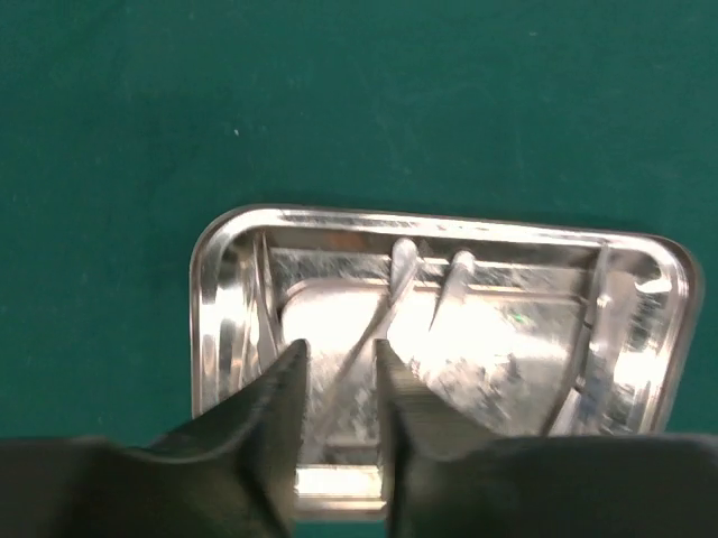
- quick q: the surface at 219,263 under 110 millimeters from the cam?
- No
- Depth estimate for the surface at 86,315, please.
- Roughly 202 millimeters.
- Would the surface at 255,80 be more than 300 millimeters from the camera in this shot?
- No
- Depth reading at the surface at 134,19?
- Depth: 174 millimeters.
- i need the depth for the surface at 552,70
- 193 millimeters, roughly.
- distance camera the surface at 20,109
- Around 179 millimeters.
